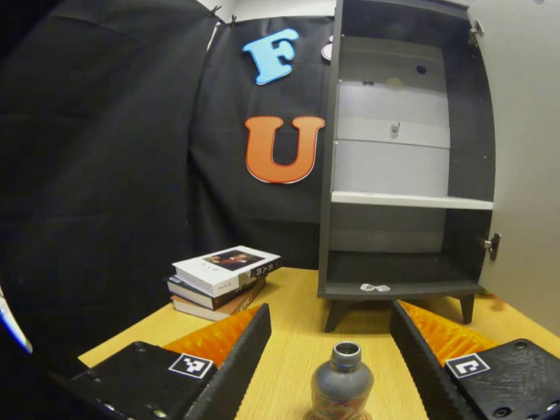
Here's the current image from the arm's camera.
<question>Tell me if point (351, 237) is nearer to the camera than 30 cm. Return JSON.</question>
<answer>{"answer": false}</answer>
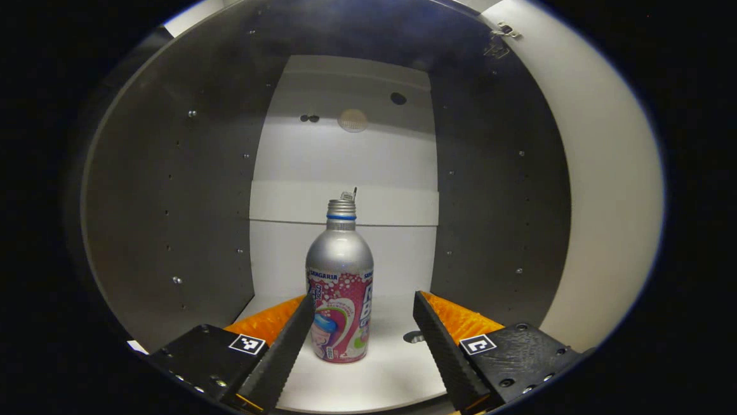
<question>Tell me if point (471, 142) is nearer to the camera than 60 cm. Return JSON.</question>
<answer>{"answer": true}</answer>
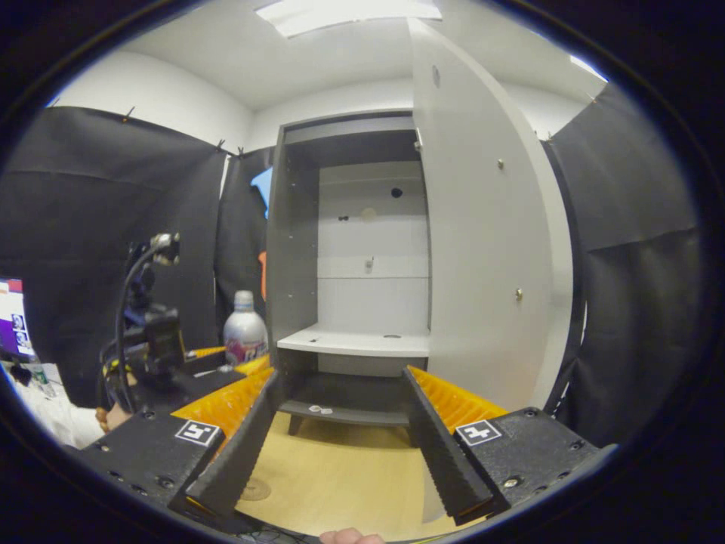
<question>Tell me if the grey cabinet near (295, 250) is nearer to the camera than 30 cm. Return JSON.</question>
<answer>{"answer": false}</answer>
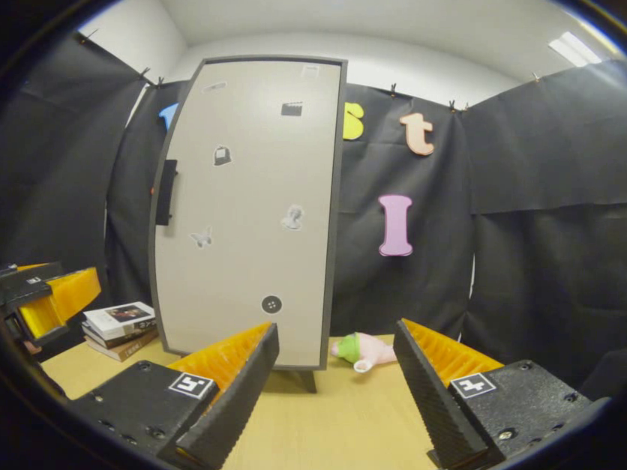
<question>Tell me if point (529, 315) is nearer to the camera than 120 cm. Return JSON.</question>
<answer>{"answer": true}</answer>
